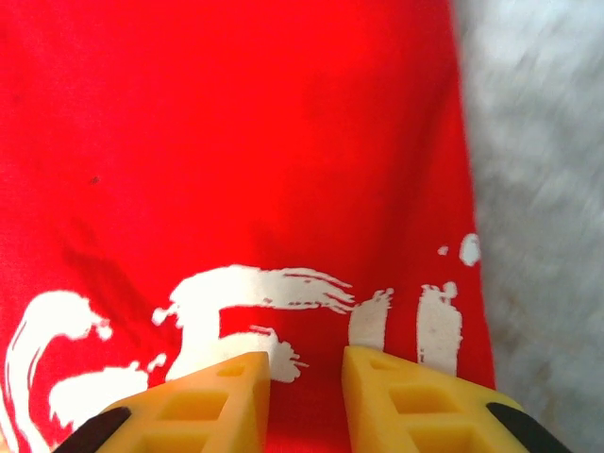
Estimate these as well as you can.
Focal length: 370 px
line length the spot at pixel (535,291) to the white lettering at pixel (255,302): 6.4cm
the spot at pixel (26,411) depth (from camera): 11.1cm
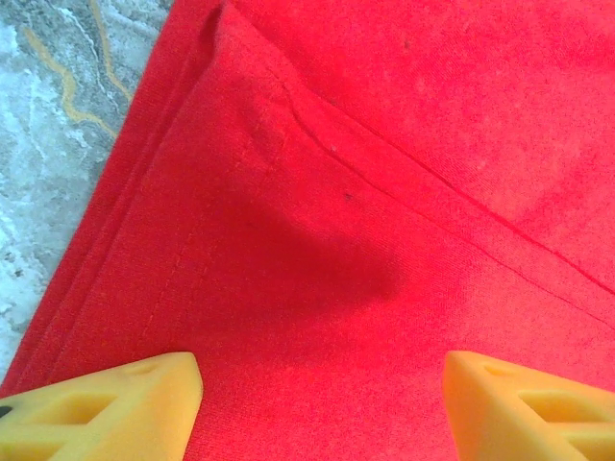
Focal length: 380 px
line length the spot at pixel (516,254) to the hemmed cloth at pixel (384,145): 6.9cm
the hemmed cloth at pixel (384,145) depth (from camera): 11.5cm
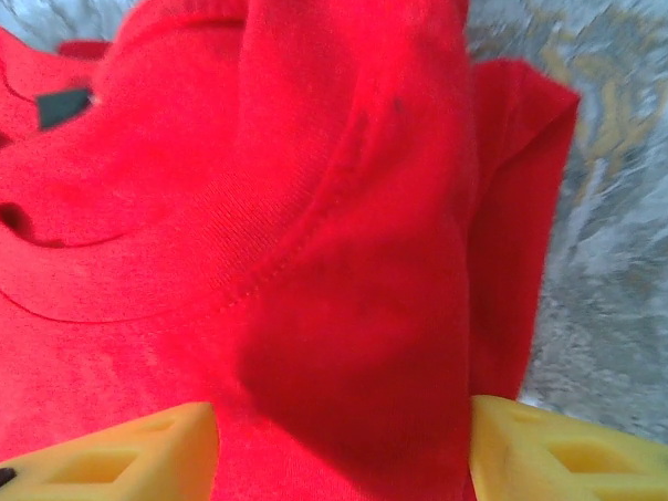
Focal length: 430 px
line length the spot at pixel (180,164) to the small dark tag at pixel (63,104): 4.8cm
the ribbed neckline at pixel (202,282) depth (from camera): 9.5cm
